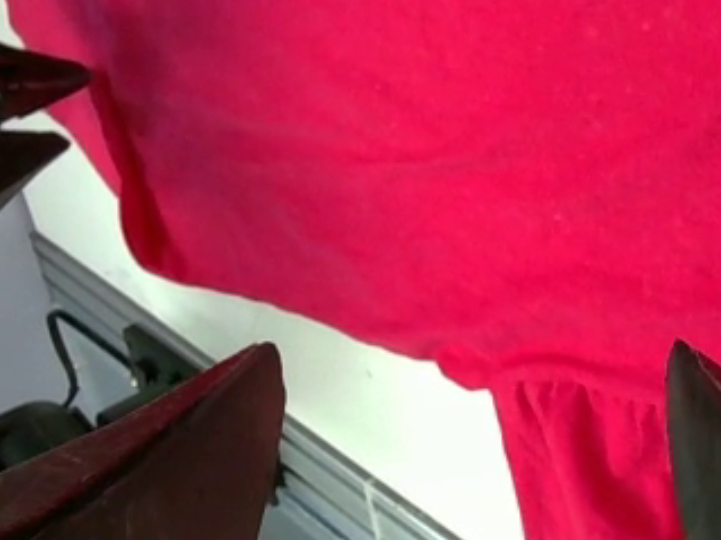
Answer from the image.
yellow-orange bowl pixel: Not in view
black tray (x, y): Black tray not found
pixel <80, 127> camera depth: 0.617 metres
